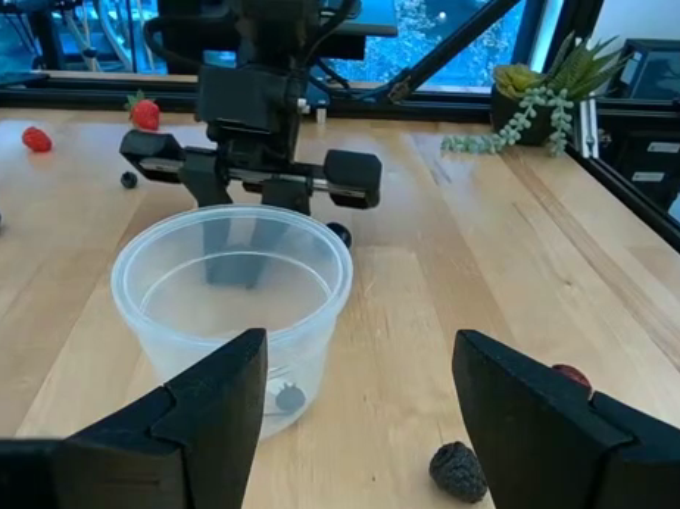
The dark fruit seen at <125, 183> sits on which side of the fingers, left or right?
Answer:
Left, judging by the image.
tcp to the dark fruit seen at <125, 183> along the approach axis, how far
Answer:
I'd say 13.5 in.
